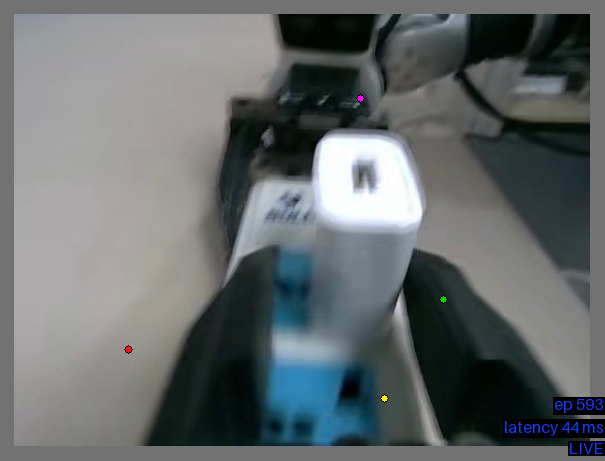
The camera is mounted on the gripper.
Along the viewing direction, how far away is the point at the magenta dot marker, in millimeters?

170

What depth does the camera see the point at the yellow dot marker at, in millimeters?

88

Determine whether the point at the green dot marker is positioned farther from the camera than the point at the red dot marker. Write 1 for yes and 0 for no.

0

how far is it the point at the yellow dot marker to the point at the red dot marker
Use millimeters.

94

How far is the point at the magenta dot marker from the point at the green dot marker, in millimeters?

124

